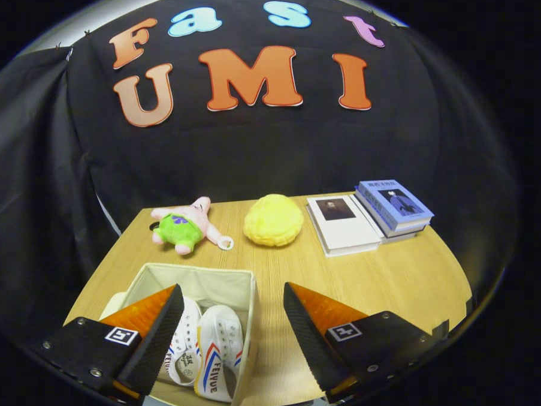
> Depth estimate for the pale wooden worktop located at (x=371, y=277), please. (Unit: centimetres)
Depth: 39.7 cm.
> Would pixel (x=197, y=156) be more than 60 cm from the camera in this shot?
yep
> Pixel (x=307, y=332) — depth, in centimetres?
Maybe 8.6 cm.
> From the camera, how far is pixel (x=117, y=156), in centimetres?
Around 70.7 cm.
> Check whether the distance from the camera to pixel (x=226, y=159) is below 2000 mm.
yep
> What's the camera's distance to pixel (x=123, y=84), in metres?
Roughly 0.522 m from the viewpoint.
